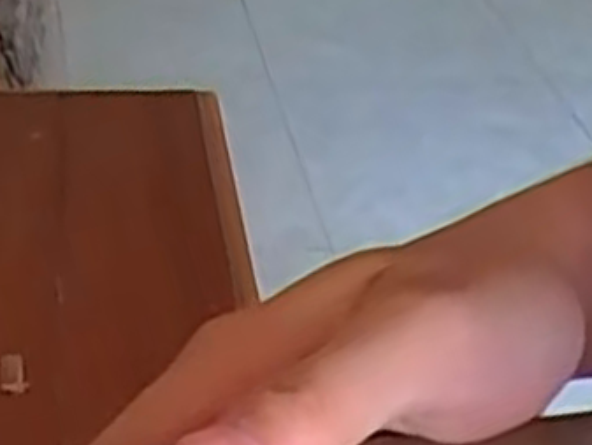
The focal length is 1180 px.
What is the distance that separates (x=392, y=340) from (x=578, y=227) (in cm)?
8.0

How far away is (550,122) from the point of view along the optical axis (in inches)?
79.31

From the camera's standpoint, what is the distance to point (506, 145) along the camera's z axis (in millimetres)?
1962

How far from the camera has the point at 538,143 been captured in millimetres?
1977

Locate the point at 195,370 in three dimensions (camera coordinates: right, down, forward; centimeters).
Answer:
(-2.1, 3.1, 25.2)

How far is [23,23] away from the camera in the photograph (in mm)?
1200

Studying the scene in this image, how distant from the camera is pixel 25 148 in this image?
0.522 m

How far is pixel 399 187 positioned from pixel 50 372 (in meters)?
1.463

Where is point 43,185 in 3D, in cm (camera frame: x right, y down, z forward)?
(-10.8, -1.6, 50.0)

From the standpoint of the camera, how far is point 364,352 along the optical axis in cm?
23.6

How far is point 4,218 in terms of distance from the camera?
18.65 inches

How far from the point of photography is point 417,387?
24.0 cm

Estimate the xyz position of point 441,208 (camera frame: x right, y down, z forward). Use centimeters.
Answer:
(21.5, -2.0, 186.6)

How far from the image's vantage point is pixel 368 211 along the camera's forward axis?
69.71 inches
